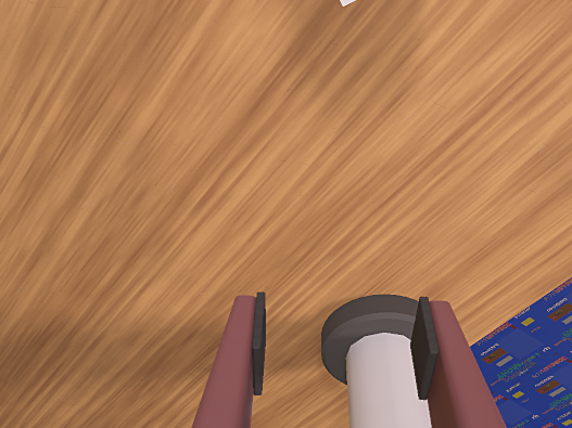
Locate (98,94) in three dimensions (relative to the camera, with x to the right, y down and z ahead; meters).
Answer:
(-0.105, -0.067, 0.346)

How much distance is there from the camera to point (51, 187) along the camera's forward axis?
0.389m

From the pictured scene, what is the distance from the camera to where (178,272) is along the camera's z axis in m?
0.432

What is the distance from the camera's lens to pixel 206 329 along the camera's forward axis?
0.469 metres

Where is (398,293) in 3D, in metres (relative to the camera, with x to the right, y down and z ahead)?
(0.080, 0.056, 0.438)

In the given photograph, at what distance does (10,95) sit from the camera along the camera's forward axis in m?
0.348

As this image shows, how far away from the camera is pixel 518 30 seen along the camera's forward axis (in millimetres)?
314

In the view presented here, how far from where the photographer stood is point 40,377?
1.682 feet

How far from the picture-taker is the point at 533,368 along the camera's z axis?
5.888 ft

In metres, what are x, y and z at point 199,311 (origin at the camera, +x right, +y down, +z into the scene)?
(-0.063, 0.071, 0.456)

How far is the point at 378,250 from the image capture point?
413 millimetres

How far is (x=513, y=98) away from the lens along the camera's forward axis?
13.31 inches
